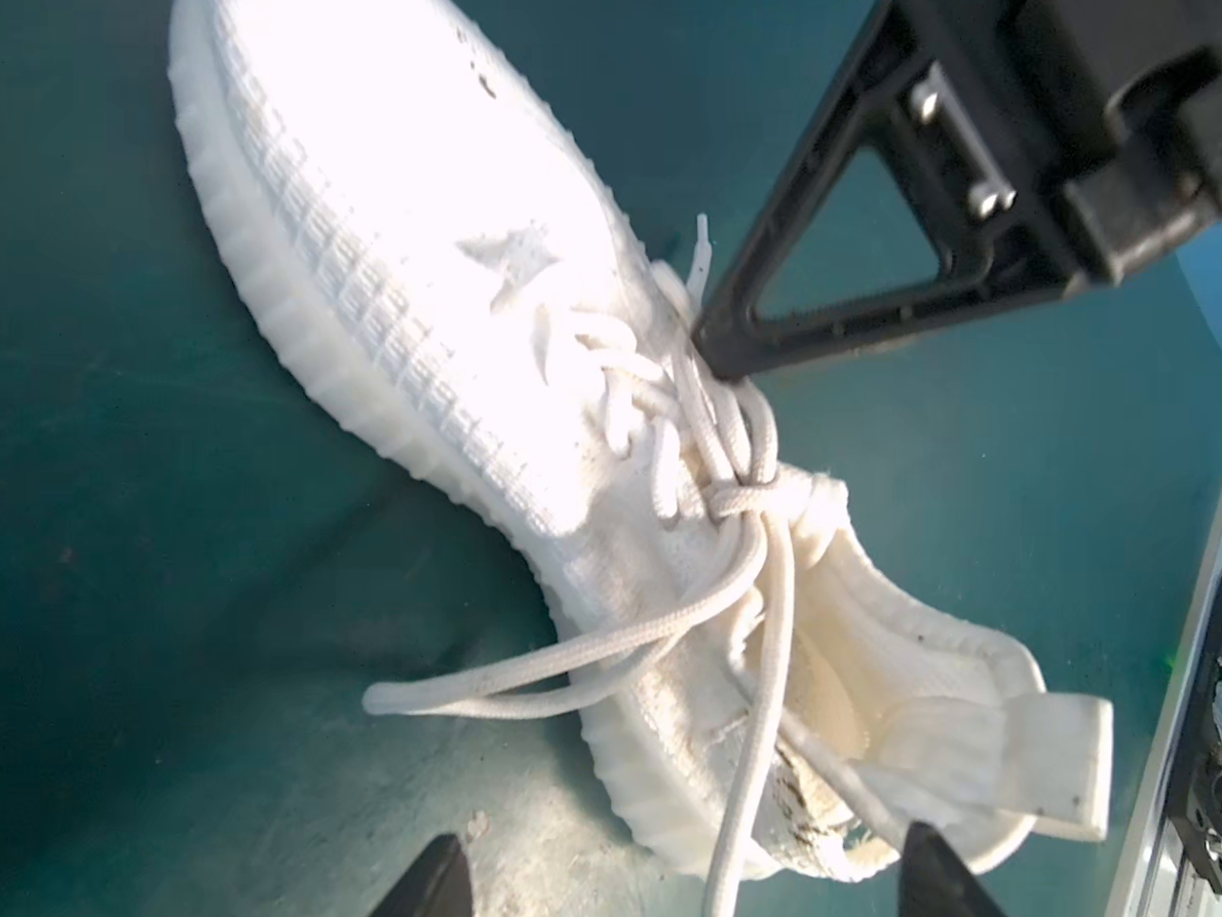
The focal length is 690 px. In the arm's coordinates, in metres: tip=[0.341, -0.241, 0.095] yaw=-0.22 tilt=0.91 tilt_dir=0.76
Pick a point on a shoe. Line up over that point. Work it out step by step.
Shoe: at (516, 265)
Where the gripper would land: (463, 765)
Gap right in the picture: about -0.009 m (measured parallel to the ground, though from here the point appears right of the landing spot)
Gap up in the picture: about 0.099 m
Picture right, in the arm's axes = (cos(yaw), sin(yaw)) = (cos(-0.22), sin(-0.22)) = (0.976, -0.218)
Picture up, in the arm's axes = (-sin(yaw), cos(yaw)) = (0.218, 0.976)
Move = gap right * picture right + gap up * picture up = -0.009 * (0.976, -0.218) + 0.099 * (0.218, 0.976) = (0.013, 0.099) m
Goal = tip + move = (0.341, -0.241) + (0.013, 0.099) = (0.354, -0.142) m
Distance to move = sqrt(0.013^2 + 0.099^2) = 0.100 m
Lined up before the move (within 0.02 m)? 0.100 >= 0.02, so no
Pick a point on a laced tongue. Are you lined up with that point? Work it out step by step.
Laced tongue: at (687, 403)
Where the gripper would land: (463, 765)
Gap right in the picture: about 0.030 m
Gap up in the picture: about 0.074 m
Picture right, in the arm's axes = (cos(yaw), sin(yaw)) = (cos(-0.22), sin(-0.22)) = (0.976, -0.218)
Picture up, in the arm's axes = (-sin(yaw), cos(yaw)) = (0.218, 0.976)
Move = gap right * picture right + gap up * picture up = 0.030 * (0.976, -0.218) + 0.074 * (0.218, 0.976) = (0.045, 0.066) m
Goal = tip + move = (0.341, -0.241) + (0.045, 0.066) = (0.386, -0.175) m
Distance to move = sqrt(0.045^2 + 0.066^2) = 0.080 m
Lined up (within 0.02 m)? 0.080 >= 0.02, so no
